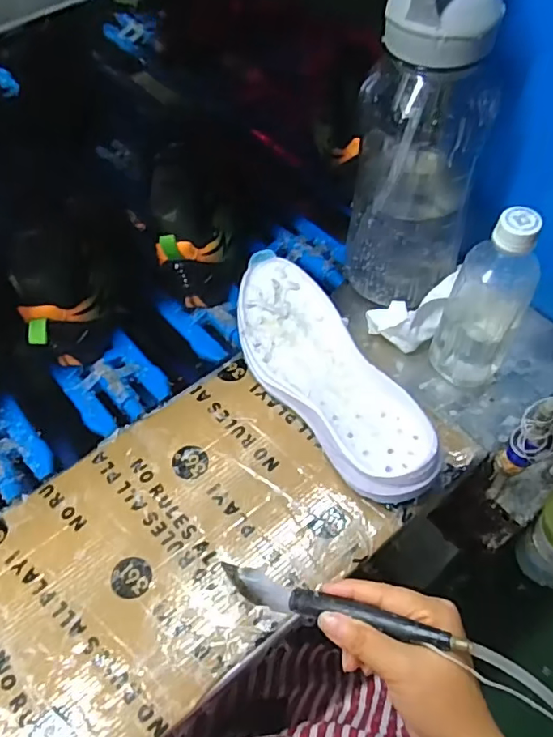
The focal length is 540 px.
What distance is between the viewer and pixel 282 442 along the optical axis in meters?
0.50

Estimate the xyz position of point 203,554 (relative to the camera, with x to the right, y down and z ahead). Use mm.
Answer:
(-61, 157, 443)

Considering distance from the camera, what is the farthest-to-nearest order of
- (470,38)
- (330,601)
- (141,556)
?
(141,556) → (470,38) → (330,601)

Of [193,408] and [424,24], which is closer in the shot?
[424,24]

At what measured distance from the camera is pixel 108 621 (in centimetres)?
41.5

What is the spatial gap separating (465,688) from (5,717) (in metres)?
0.33

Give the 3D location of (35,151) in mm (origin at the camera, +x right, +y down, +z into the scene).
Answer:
(-432, -382, 1022)

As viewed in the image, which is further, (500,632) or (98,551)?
(500,632)

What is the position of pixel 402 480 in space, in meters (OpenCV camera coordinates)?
(0.101, 0.090, 0.422)

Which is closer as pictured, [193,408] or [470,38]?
[470,38]

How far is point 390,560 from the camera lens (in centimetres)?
116.8

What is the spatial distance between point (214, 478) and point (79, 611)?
15.3cm

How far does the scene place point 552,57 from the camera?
0.45m

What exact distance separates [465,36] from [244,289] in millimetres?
272

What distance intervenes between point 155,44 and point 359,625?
0.98 metres

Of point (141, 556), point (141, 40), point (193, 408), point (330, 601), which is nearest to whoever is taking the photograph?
point (330, 601)

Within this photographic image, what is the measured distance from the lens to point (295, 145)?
911 millimetres

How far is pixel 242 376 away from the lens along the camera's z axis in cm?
54.7

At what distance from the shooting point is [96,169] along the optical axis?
1.07 metres

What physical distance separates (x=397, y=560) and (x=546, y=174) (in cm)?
88.3

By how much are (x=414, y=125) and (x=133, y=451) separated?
384mm

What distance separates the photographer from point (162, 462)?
494 mm

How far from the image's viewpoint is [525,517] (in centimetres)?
51.9
